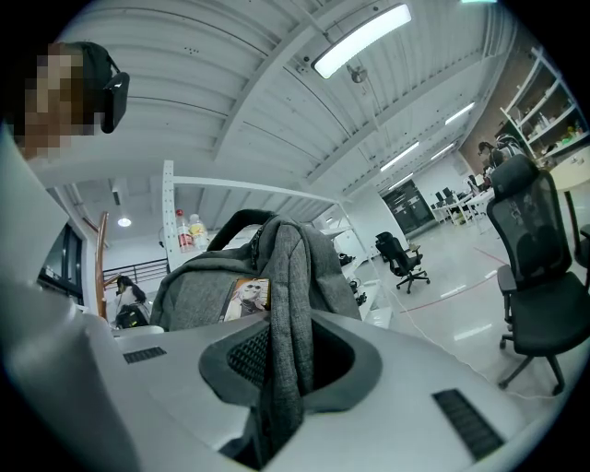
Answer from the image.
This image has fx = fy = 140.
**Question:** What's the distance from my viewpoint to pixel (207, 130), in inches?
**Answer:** 42.8 in

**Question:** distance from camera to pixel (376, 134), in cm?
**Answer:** 211.0 cm

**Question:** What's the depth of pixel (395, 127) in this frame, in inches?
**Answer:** 79.6 in

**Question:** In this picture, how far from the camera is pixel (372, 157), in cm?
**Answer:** 284.3 cm

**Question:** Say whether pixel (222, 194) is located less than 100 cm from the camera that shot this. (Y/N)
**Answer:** Y

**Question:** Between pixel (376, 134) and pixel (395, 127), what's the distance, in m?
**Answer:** 0.496 m

